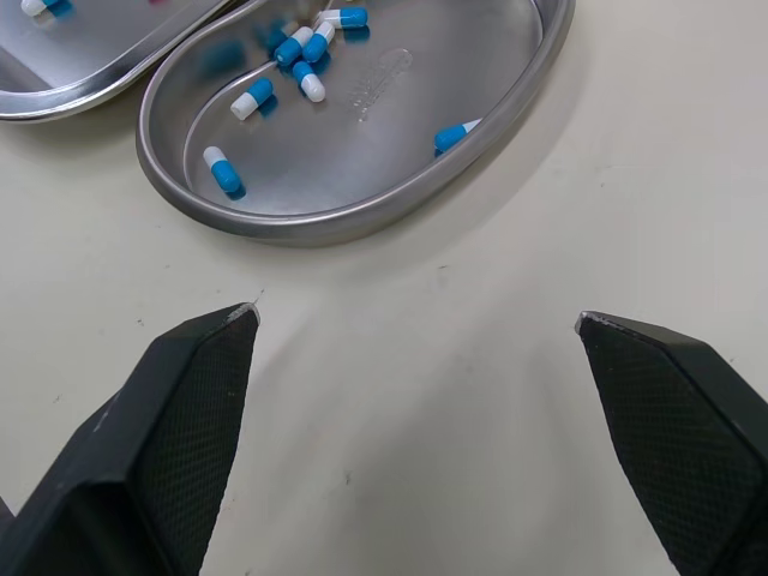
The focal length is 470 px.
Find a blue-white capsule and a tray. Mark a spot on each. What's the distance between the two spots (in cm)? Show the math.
Blue-white capsule: at (318, 42), depth: about 19.0 cm
Tray: at (331, 171), depth: about 17.1 cm
Gap in the image plane: about 5.8 cm
Depth gap = 19.0 - 17.1 = 1.9 cm
Distance = sqrt(gap in the image plane^2 + depth gap^2) = sqrt(5.8^2 + 1.9^2) = 6.1 cm
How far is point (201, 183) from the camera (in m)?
0.171
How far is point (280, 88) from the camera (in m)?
0.190
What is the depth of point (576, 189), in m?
0.157
